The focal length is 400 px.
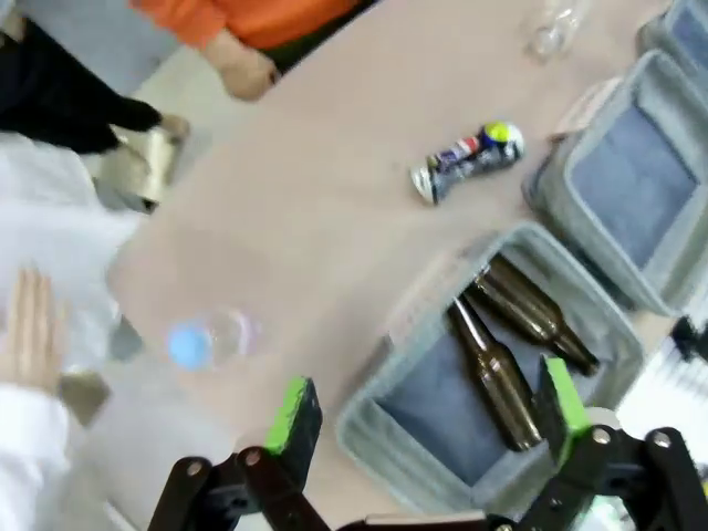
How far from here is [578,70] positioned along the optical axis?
45.4cm

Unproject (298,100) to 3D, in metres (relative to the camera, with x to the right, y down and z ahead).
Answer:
(-0.072, -0.219, 0.477)

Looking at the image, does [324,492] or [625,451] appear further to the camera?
[324,492]

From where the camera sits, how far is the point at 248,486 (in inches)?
3.39

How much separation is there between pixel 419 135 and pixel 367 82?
0.099 meters

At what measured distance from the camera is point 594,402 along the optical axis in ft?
1.280

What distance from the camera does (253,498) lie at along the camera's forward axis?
0.083 m

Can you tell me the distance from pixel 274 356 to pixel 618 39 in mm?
688

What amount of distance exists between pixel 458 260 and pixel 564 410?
35.5 centimetres

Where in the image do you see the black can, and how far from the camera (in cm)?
(465, 160), 41.4 cm

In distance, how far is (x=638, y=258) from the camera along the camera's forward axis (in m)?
0.420

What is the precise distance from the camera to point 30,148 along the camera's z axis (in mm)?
445

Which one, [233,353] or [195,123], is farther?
[195,123]

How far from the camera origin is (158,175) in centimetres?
140.8

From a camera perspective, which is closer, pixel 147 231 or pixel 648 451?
pixel 648 451

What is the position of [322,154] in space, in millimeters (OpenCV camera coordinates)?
(-39, -141, 469)

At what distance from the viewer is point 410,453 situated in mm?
416

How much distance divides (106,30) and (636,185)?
184.6cm
